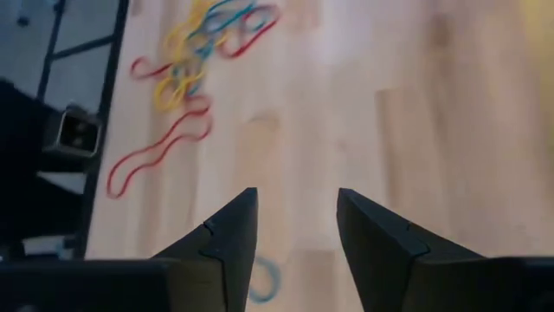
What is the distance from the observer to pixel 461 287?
0.155 feet

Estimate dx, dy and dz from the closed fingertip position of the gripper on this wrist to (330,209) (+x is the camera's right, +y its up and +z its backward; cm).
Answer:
(3.5, -2.7, -12.9)

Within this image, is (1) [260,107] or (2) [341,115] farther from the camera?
(1) [260,107]

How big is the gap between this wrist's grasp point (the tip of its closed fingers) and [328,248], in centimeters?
13.8

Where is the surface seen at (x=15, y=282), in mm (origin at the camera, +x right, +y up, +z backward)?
(-32, -15, -34)

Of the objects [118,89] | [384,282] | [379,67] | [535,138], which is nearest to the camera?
[384,282]

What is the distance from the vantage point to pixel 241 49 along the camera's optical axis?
0.313m

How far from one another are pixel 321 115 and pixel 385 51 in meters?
0.082

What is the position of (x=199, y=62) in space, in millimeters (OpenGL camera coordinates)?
(-89, 107, -328)

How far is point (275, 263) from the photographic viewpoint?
24.1 cm

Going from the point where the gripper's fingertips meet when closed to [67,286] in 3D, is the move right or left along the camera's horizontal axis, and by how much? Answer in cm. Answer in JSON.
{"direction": "left", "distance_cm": 3.6}

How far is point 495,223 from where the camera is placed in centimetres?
19.8

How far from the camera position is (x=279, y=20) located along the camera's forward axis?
30.7 cm

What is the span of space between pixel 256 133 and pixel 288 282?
137mm

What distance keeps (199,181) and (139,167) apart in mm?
83

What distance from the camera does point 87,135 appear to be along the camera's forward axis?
0.324m

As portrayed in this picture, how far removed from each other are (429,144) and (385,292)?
0.185 m

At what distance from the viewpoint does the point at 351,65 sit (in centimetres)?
26.5

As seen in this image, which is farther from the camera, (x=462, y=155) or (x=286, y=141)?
(x=286, y=141)

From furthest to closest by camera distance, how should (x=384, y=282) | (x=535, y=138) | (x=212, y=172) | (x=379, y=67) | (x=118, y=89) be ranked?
(x=118, y=89) → (x=212, y=172) → (x=379, y=67) → (x=535, y=138) → (x=384, y=282)

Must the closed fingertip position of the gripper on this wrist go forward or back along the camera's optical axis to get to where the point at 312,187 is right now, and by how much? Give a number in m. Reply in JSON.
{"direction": "forward", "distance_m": 0.138}

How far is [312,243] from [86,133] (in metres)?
0.281

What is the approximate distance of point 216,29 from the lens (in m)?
0.332

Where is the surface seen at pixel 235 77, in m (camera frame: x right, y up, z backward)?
(-0.045, 0.084, -0.306)

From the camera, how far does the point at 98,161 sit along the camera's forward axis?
33.9 cm

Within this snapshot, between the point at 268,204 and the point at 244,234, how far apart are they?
0.593ft
